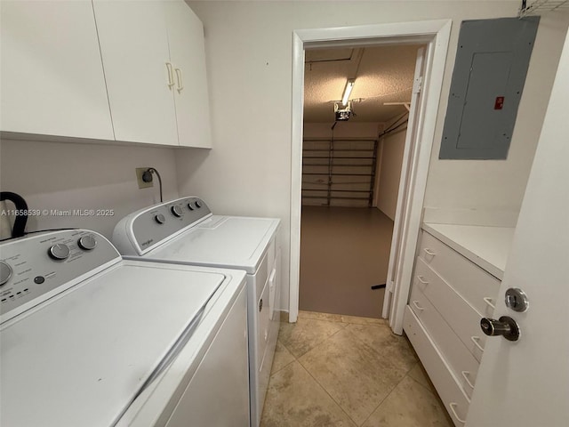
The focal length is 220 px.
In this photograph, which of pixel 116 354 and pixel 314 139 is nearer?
pixel 116 354

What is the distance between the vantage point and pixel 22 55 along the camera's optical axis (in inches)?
20.8

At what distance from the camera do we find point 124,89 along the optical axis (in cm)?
81

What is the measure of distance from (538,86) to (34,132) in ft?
7.34

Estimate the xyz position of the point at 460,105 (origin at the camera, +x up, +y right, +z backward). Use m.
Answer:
(0.64, 1.04, -1.29)

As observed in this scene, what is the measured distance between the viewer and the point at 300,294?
2.21 m

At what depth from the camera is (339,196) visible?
6.67 meters

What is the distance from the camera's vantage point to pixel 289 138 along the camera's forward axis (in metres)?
1.49

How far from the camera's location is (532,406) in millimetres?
538

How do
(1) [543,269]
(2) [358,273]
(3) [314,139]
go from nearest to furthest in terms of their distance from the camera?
(1) [543,269] < (2) [358,273] < (3) [314,139]

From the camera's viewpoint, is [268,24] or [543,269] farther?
[268,24]

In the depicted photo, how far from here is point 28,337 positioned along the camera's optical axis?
1.64 feet

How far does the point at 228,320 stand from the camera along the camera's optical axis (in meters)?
0.66

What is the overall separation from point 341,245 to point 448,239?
2.34 m

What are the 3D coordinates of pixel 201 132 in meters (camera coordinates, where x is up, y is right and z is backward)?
(0.52, -0.53, -1.41)

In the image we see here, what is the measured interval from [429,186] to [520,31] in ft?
2.97

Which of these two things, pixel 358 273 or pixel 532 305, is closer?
pixel 532 305

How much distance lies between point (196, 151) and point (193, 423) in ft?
4.98

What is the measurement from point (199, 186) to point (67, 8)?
3.69 ft

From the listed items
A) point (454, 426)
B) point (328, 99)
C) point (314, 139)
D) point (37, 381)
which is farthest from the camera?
point (314, 139)

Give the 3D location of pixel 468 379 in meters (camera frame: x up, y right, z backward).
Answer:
(-0.77, 0.85, -1.02)

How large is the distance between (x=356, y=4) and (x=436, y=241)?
4.81 ft

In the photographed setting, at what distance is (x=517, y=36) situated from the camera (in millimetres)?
1193
